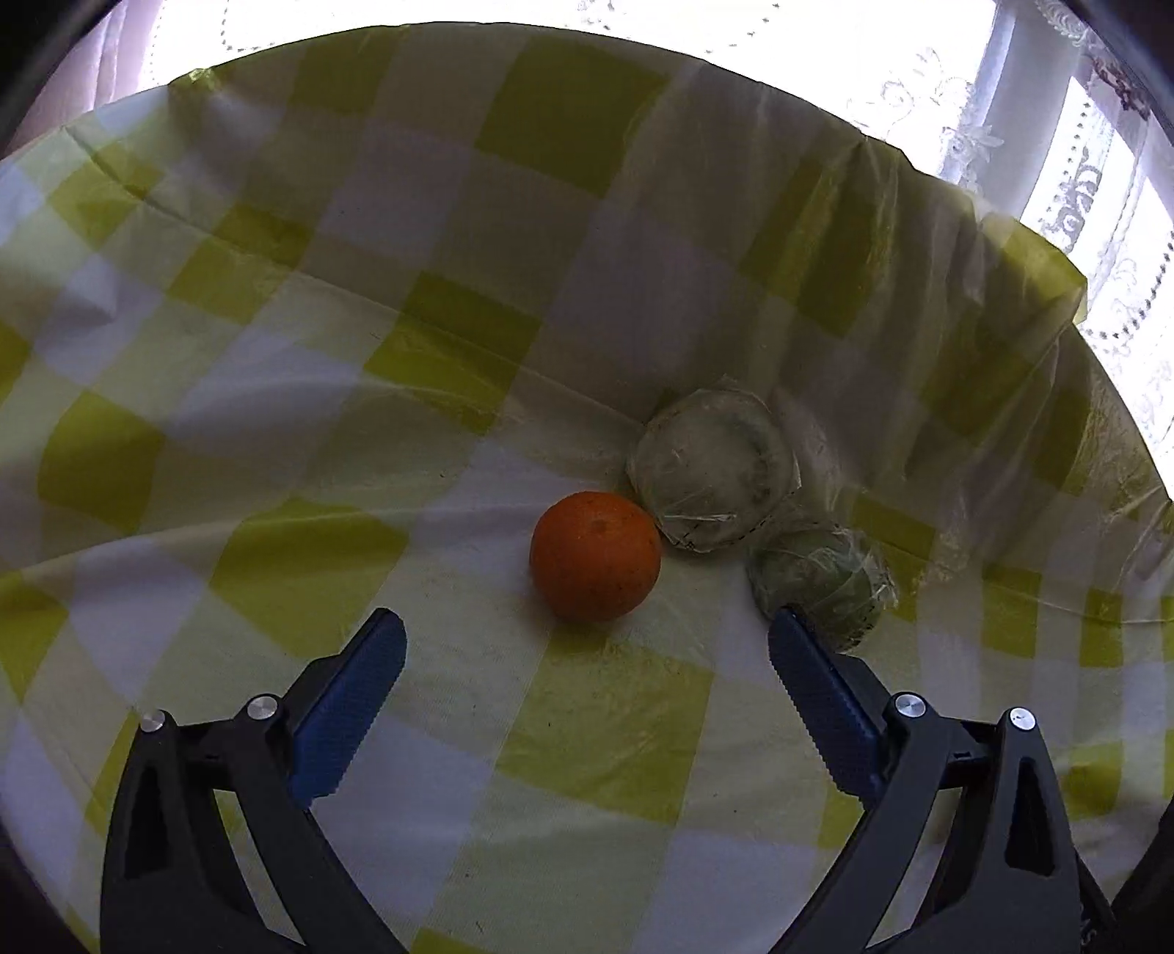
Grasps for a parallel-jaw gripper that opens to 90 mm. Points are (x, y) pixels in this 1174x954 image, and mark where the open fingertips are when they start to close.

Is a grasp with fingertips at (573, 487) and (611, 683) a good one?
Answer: Yes

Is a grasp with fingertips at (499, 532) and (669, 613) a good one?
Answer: Yes

